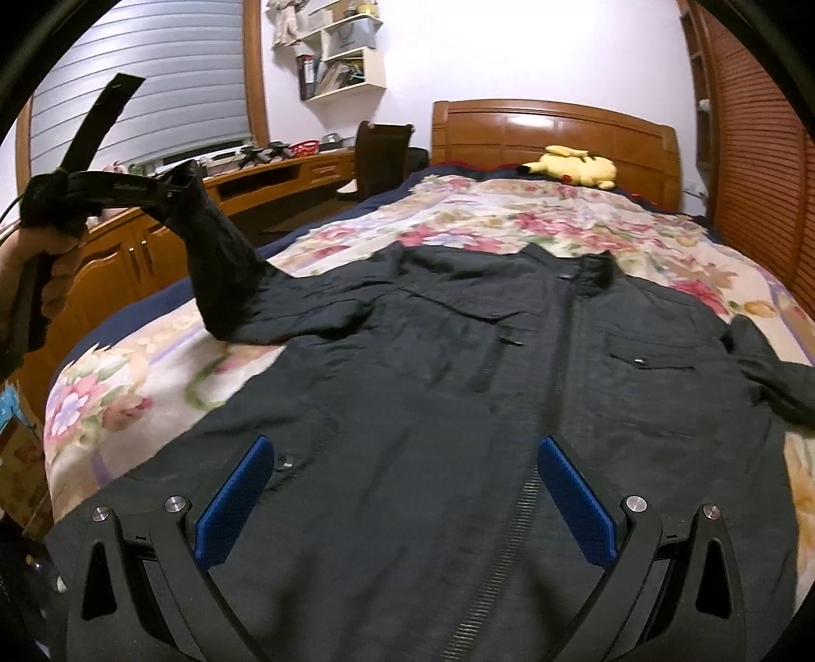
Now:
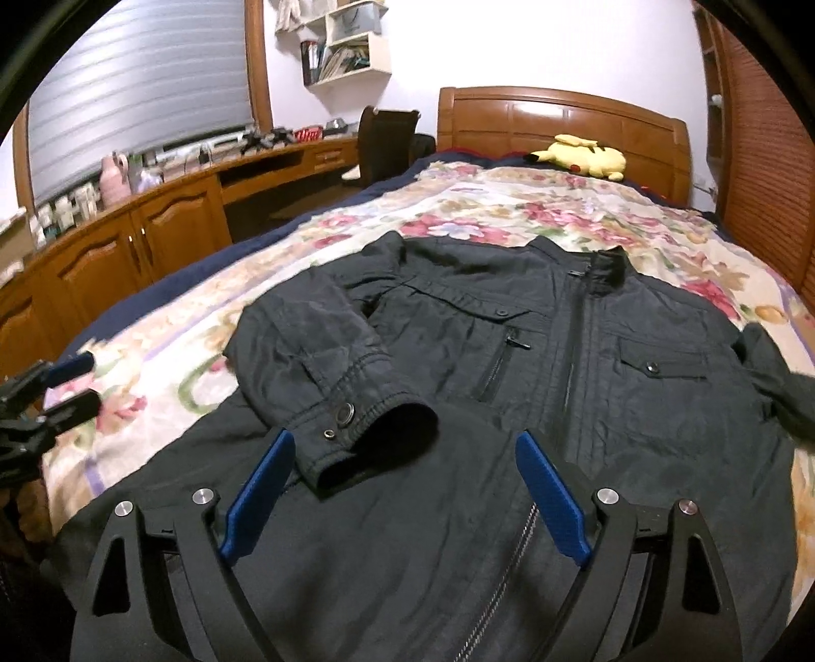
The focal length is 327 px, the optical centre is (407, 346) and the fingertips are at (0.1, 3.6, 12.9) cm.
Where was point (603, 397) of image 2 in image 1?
[593, 387]
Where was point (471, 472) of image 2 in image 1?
[469, 454]
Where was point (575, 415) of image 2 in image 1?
[566, 403]
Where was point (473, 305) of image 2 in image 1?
[468, 307]
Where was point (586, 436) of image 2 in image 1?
[577, 422]
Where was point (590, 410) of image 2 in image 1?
[580, 399]
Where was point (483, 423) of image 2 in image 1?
[479, 412]
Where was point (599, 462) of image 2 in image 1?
[591, 444]
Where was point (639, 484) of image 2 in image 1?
[631, 465]
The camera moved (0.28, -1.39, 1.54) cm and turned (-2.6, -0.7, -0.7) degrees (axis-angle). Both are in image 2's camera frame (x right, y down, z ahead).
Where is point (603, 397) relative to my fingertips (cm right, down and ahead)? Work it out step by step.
Same point in image 1: (593, 387)
Lens distortion: too large to triangulate
Estimated depth ≈ 19.7 cm
Right of the camera ≈ 13.7 cm
Down from the camera ≈ 3.6 cm
Offset = (right, down, depth) - fingertips = (13.7, 3.6, 19.7) - (0.1, 3.6, 12.9) = (13.6, 0.0, 6.8) cm
Between the fingers? no
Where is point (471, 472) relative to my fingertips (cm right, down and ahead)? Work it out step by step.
Same point in image 1: (469, 454)
Lens distortion: too large to triangulate
Estimated depth ≈ 17.3 cm
Right of the camera ≈ 3.6 cm
Down from the camera ≈ 7.1 cm
Offset = (right, down, depth) - fingertips = (3.6, 7.1, 17.3) - (0.1, 3.6, 12.9) = (3.5, 3.5, 4.4) cm
Between the fingers? no
